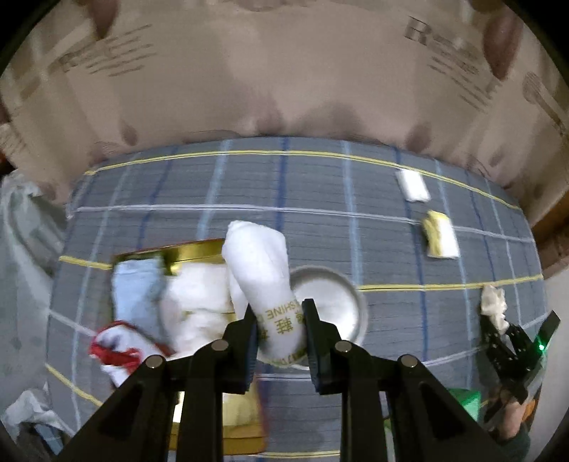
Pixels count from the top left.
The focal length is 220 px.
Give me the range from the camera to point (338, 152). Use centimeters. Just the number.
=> 33.9
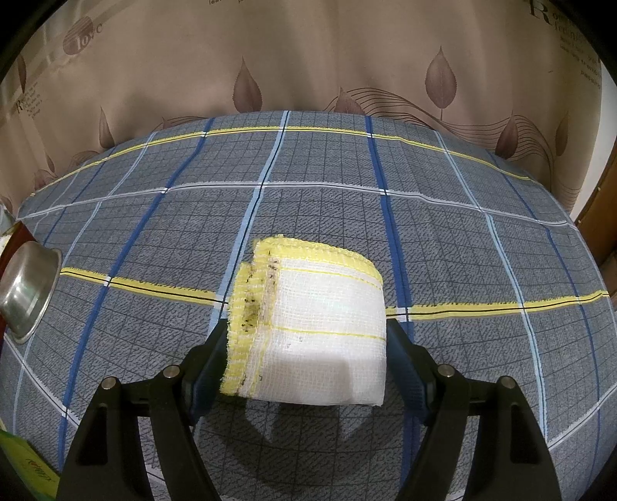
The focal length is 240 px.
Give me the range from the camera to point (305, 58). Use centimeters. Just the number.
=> 21.3
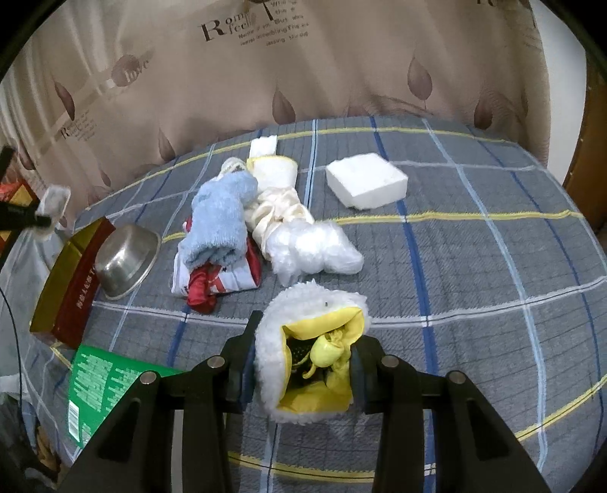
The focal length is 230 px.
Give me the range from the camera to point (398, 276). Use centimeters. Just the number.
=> 18.1
